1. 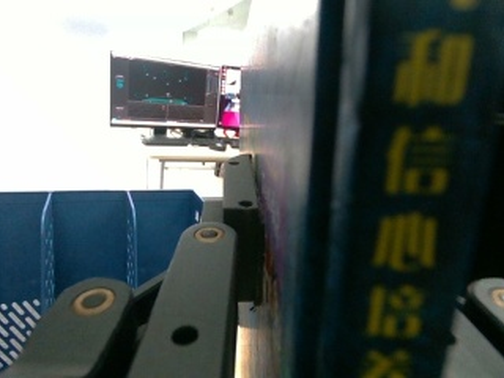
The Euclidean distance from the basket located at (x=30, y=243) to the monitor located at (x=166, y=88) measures 1.53 meters.
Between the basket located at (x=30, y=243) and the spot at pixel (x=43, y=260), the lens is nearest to the spot at pixel (x=43, y=260).
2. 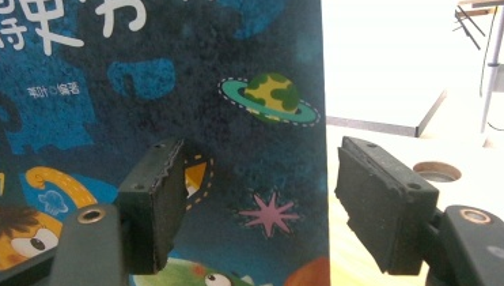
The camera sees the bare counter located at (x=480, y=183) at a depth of 0.35 meters.
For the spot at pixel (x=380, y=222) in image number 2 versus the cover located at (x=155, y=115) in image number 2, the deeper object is the cover located at (x=155, y=115) in image number 2.
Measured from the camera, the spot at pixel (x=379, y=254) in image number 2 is 0.08 meters away.
